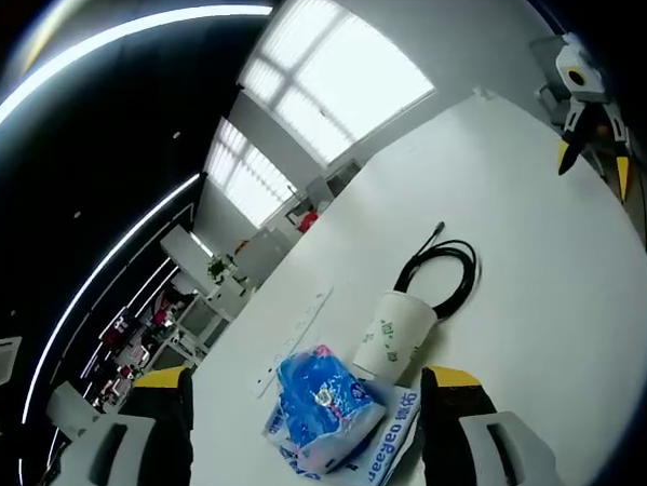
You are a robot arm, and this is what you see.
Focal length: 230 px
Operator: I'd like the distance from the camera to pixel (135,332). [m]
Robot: ~2.100 metres
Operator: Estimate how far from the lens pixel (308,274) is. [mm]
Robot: ~685 millimetres
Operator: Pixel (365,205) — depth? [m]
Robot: ~0.832 metres
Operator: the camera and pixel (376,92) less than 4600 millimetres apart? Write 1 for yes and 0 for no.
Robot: 1
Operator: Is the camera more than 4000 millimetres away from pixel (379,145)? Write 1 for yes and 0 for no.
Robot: 0
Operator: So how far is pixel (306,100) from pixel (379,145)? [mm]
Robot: ~994 millimetres
